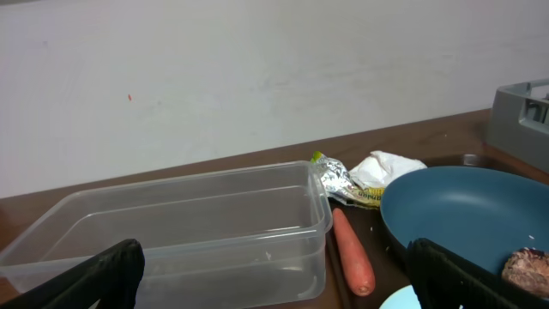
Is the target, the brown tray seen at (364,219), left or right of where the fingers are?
The answer is right.
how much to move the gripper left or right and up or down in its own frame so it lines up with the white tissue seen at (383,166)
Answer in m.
The in-plane displacement from the gripper axis to the white tissue seen at (383,166) amounts to 0.168 m right and 0.136 m down.
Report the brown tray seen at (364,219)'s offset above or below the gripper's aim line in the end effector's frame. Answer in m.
The gripper's vertical error to the brown tray seen at (364,219), expressed in its own frame, is 0.170 m down.
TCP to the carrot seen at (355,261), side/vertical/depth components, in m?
Roughly 0.081 m right, 0.149 m down and 0.135 m forward.
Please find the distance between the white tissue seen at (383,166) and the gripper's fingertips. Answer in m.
The white tissue seen at (383,166) is 0.379 m away.
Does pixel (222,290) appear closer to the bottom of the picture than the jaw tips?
Yes.
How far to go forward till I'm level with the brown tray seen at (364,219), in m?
The brown tray seen at (364,219) is 0.227 m ahead.
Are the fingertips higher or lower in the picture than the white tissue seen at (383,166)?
The fingertips are lower in the picture.
